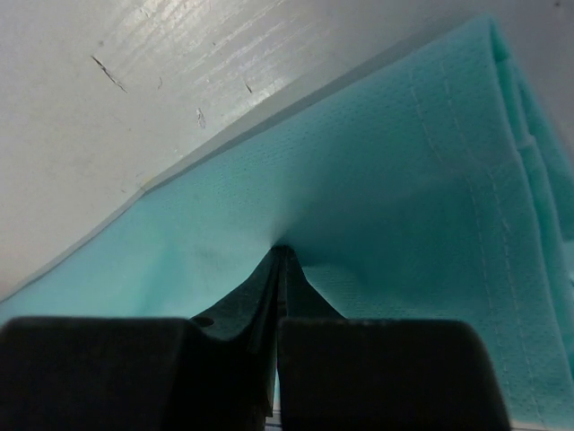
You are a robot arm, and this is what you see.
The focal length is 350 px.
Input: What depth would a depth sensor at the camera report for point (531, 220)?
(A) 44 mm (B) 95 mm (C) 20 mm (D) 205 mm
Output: B
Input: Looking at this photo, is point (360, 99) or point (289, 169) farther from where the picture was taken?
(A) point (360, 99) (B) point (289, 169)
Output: B
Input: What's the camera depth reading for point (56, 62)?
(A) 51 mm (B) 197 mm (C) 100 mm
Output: C
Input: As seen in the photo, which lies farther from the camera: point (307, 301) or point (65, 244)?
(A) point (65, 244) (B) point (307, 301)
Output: A
